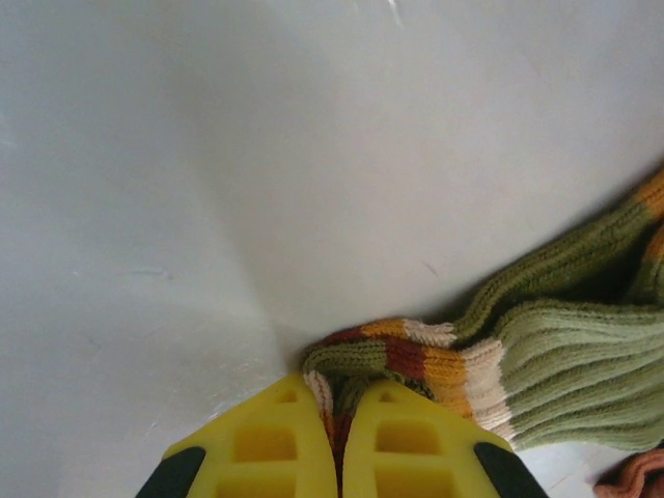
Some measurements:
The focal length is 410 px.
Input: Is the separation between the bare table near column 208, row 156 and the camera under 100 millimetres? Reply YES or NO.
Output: YES
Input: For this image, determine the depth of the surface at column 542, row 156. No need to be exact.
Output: approx. 75 millimetres
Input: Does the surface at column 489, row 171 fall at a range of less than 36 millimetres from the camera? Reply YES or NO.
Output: NO
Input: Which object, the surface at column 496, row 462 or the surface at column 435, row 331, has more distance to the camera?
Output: the surface at column 435, row 331
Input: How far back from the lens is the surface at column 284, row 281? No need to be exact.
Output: approx. 76 millimetres
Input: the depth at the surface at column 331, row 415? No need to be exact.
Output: approx. 73 millimetres
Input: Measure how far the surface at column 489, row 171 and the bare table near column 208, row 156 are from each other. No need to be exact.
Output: approx. 49 millimetres
